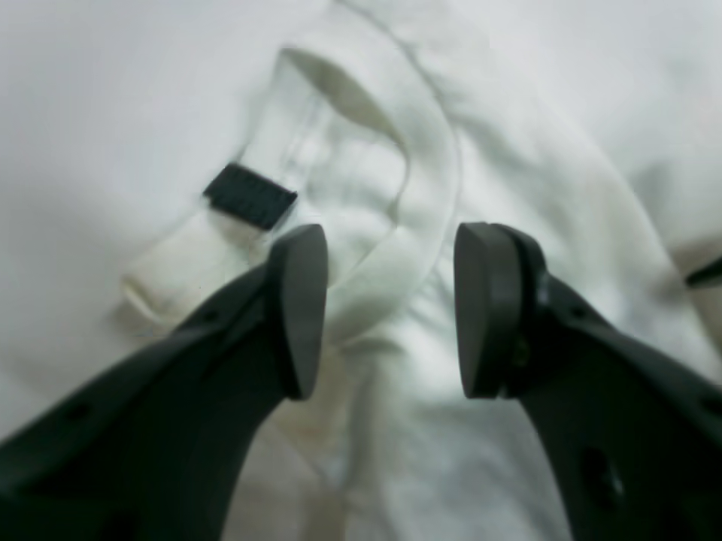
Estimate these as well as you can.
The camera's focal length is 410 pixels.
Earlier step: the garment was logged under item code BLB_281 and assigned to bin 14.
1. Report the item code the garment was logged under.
The garment was logged under item code BLB_281.
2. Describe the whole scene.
Two dark gripper fingers reach in from the bottom corners over a crumpled piece of white cloth. The cloth has a curved, folded band and a small black rectangular patch near its left side. It lies on a pale surface, and much of the view is slightly blurry.
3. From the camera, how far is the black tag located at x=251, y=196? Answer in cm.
22.1
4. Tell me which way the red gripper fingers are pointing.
The fingers are black, not red; they point up and inward.
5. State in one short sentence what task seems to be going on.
The gripper seems to be handling a piece of white fabric, perhaps to fold or straighten it.
